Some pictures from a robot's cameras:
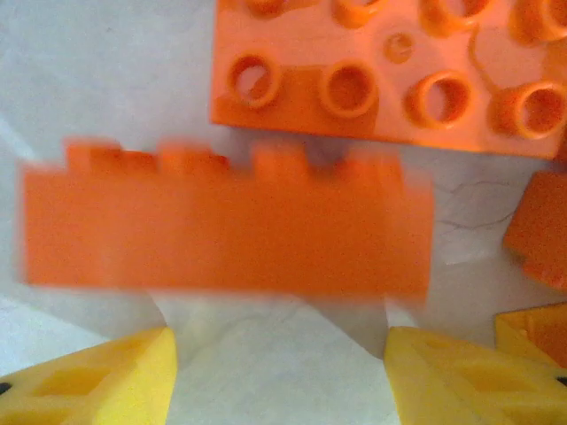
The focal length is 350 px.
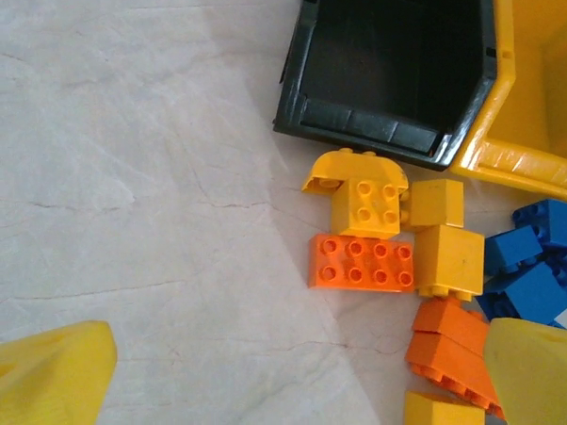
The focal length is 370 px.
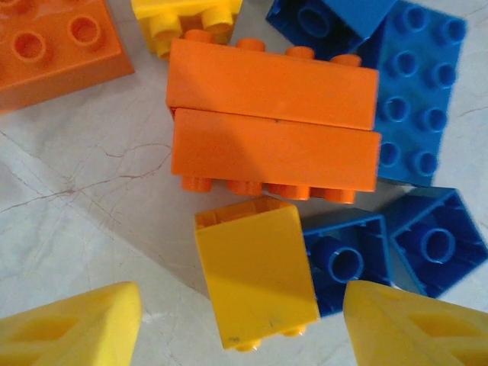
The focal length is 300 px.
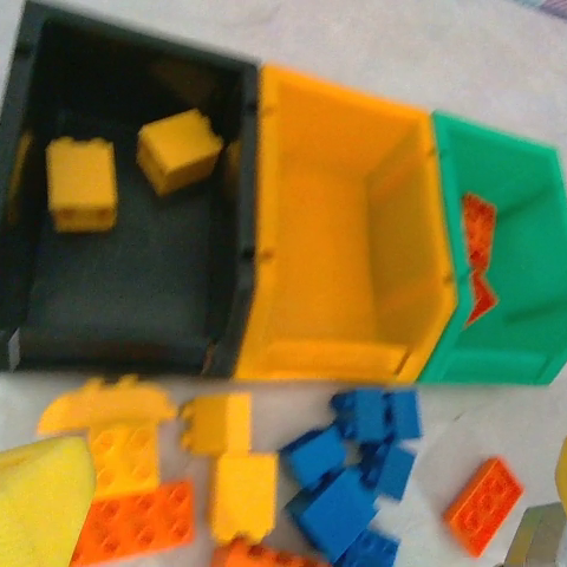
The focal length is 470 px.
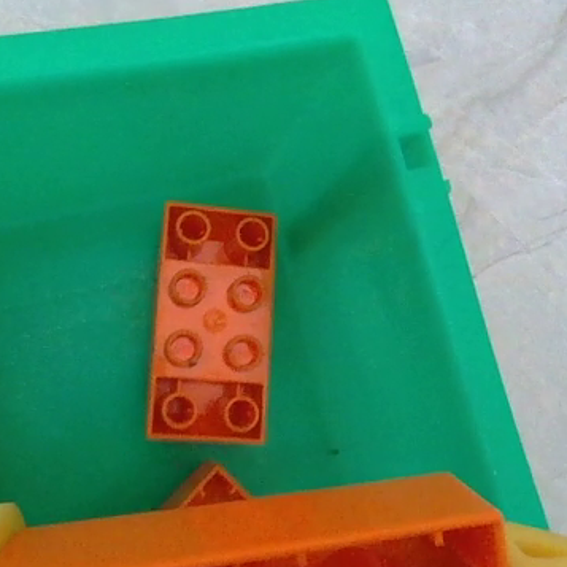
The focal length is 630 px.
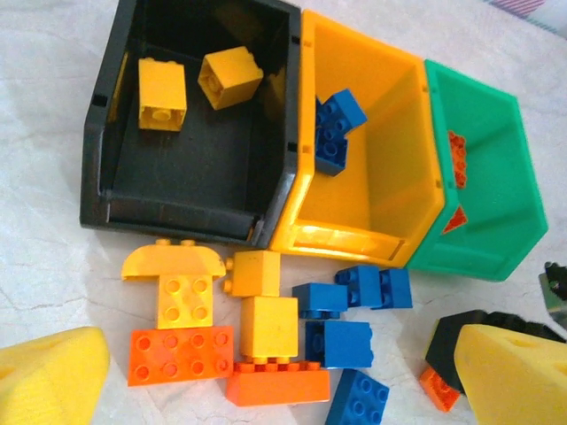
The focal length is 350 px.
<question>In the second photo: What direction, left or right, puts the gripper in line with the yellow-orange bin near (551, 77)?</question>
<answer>Right.</answer>
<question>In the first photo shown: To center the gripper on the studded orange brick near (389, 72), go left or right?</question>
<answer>Right.</answer>
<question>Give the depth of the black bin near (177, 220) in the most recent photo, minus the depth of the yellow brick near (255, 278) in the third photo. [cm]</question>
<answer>13.3 centimeters.</answer>
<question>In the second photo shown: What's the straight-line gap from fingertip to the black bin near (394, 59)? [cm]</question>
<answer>26.8 centimeters.</answer>
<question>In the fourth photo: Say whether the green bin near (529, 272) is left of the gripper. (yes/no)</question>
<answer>No.</answer>
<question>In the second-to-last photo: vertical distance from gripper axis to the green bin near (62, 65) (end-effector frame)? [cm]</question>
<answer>Up 6.3 centimeters.</answer>
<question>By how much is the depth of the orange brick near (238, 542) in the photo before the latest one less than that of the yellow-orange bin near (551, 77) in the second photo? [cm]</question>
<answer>24.9 centimeters.</answer>
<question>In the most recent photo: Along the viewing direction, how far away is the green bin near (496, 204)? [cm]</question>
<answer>33.9 centimeters.</answer>
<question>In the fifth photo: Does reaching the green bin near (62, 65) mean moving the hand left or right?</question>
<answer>Left.</answer>
